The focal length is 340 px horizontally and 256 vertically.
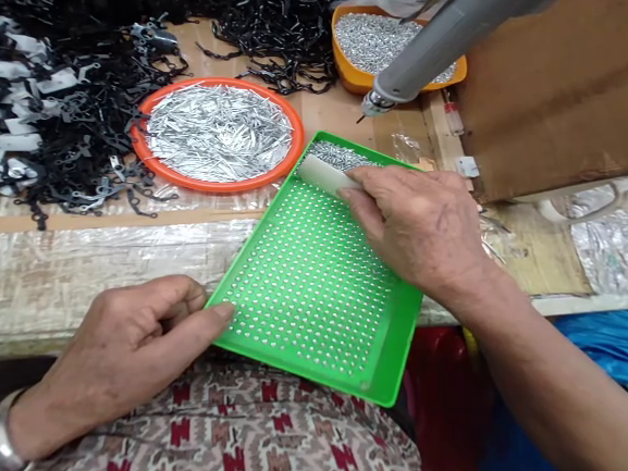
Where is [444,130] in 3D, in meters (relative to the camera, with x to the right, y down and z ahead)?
(0.148, -0.159, 0.383)

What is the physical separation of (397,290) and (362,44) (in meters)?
0.321

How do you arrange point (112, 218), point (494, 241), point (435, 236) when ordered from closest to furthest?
point (435, 236)
point (112, 218)
point (494, 241)

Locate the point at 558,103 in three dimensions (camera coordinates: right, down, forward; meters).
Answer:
(0.204, -0.148, 0.287)

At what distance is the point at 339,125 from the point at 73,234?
11.49 inches

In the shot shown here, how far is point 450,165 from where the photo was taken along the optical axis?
0.376 meters

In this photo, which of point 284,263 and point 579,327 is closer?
point 284,263

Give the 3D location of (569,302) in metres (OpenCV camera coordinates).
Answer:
(0.257, 0.085, 0.405)

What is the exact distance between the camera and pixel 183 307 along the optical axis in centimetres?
25.0

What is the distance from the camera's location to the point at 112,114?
263mm

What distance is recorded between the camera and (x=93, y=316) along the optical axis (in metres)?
0.207

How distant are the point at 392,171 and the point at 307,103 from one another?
0.180m

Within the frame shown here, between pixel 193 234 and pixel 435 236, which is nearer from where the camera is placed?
pixel 435 236

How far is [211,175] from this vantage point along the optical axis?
294mm

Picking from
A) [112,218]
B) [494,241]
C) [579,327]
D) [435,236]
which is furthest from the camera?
[579,327]

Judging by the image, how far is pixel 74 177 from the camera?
0.833 ft

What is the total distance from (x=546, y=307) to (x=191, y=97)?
1.468 ft

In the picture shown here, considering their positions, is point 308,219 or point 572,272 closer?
point 308,219

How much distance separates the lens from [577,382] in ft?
0.841

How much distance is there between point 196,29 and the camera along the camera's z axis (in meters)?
0.324

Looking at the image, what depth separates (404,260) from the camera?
0.762ft

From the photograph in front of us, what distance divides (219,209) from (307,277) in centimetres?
10.9

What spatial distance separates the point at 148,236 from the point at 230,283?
0.294ft
